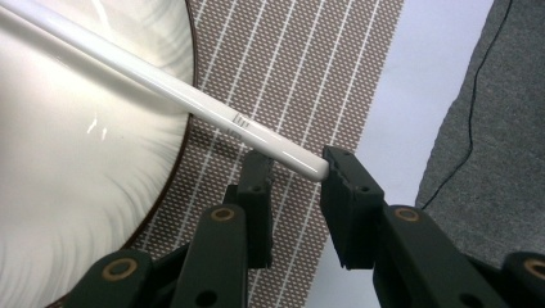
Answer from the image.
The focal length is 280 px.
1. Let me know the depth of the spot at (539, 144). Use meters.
Approximately 0.875 m
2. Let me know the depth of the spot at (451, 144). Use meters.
Approximately 0.841 m
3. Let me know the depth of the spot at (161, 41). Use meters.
Approximately 0.110 m
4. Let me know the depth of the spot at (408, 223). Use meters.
Approximately 0.066 m
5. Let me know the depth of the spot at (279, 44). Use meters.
Approximately 0.129 m
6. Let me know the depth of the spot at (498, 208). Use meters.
Approximately 0.854 m
